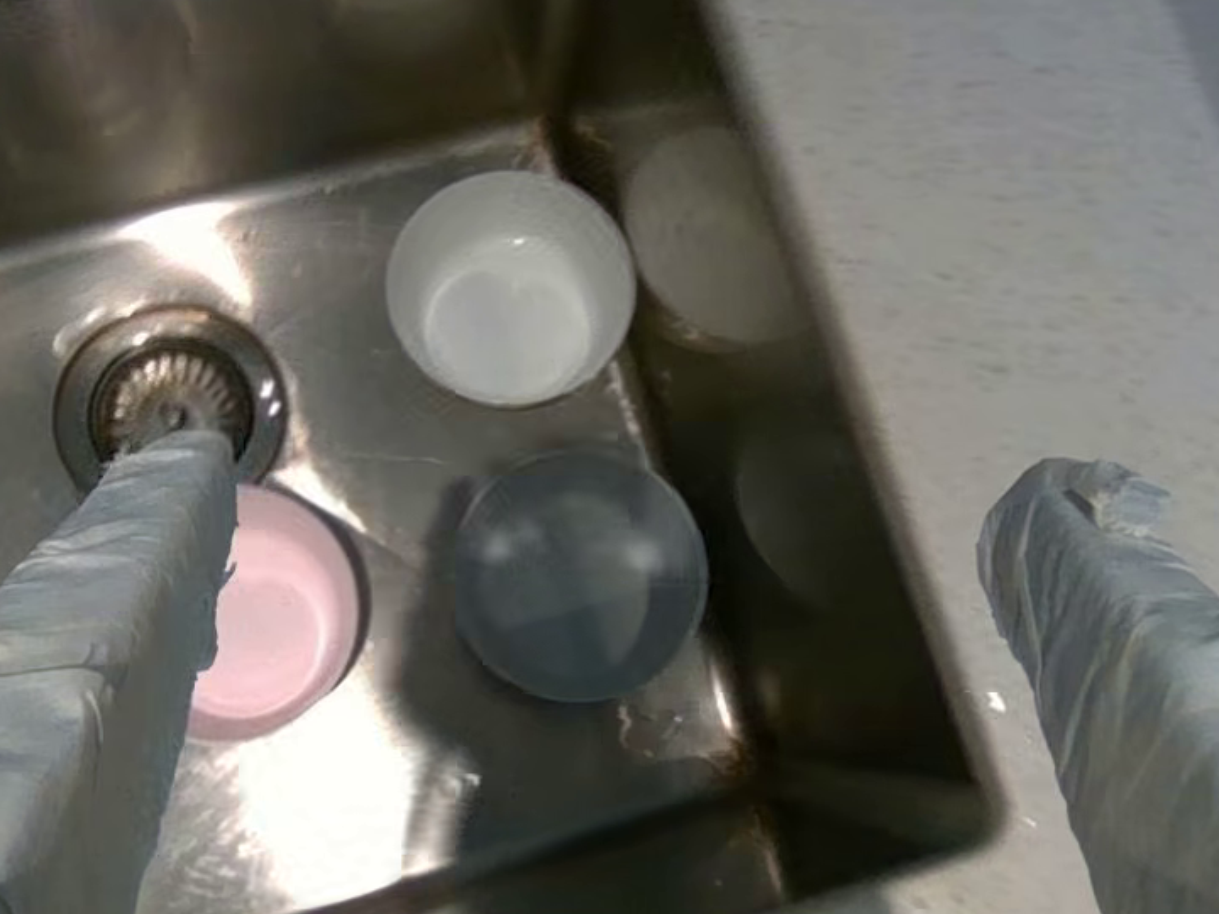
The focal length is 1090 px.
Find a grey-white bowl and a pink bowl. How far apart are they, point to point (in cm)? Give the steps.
Grey-white bowl: at (581, 574), depth ~ 58.3 cm
Pink bowl: at (280, 620), depth ~ 57.6 cm
Offset across the image ~ 16.1 cm
Depth offset = 58.3 - 57.6 = 0.7 cm
Straight-line distance = sqrt(offset across the image**2 + depth offset**2) = sqrt(16.1**2 + 0.7**2) = 16.1 cm
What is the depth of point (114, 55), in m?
0.48
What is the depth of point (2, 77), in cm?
47.0
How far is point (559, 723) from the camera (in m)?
0.57
